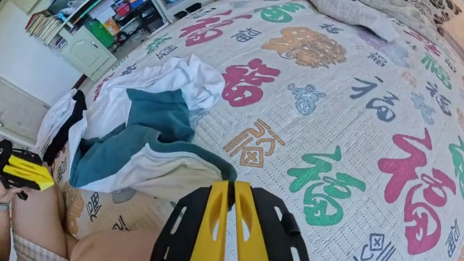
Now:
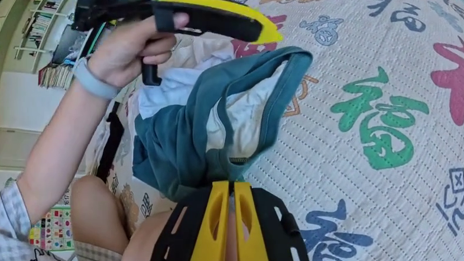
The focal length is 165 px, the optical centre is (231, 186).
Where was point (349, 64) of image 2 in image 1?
[313, 137]
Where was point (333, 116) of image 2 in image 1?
[287, 178]
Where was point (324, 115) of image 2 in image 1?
[281, 175]
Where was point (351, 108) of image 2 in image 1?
[304, 175]
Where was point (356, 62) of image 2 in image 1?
[320, 137]
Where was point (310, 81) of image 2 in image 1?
[278, 141]
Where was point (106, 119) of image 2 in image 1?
[72, 96]
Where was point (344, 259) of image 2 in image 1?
out of view
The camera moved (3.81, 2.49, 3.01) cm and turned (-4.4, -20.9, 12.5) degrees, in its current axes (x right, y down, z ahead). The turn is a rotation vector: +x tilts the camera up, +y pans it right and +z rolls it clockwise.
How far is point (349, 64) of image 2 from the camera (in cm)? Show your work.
In image 1: (313, 137)
Lens distortion: too large to triangulate
Depth ~ 14.8 cm
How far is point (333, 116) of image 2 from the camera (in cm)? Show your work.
In image 1: (287, 178)
Lens distortion: too large to triangulate
Depth ~ 16.2 cm
